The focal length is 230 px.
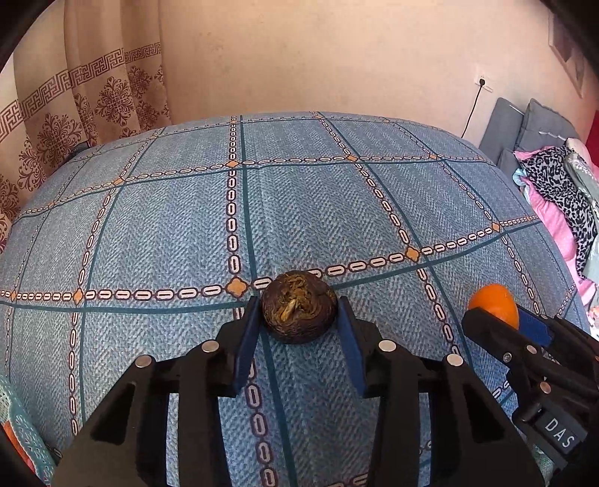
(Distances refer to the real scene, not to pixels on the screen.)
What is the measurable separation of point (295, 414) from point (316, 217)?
133 millimetres

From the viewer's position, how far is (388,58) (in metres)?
0.667

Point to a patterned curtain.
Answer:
[75,112]

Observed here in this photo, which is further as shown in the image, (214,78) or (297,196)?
(214,78)

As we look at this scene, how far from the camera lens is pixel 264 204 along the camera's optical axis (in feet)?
0.579

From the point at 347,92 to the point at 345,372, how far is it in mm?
1002

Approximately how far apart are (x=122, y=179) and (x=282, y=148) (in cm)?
18.1

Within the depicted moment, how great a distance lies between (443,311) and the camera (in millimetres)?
131

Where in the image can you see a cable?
[483,82]

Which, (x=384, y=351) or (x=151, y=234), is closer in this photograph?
(x=384, y=351)

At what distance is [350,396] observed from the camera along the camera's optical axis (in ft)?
0.330

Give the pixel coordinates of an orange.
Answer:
(492, 300)

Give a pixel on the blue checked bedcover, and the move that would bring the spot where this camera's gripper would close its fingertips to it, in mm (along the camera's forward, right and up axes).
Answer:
[169, 225], offset (26, -97, 50)

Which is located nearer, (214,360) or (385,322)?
(214,360)

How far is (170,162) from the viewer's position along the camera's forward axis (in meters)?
0.210

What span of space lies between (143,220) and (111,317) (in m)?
0.083

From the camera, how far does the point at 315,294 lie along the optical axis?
11.2 cm

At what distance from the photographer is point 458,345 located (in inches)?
4.55

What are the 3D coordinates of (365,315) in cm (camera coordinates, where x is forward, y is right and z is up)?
(13.0, 4.1, -4.2)

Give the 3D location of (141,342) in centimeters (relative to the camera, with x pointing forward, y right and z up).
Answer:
(10.4, -9.0, -5.6)

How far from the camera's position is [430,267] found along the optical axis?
0.152 m
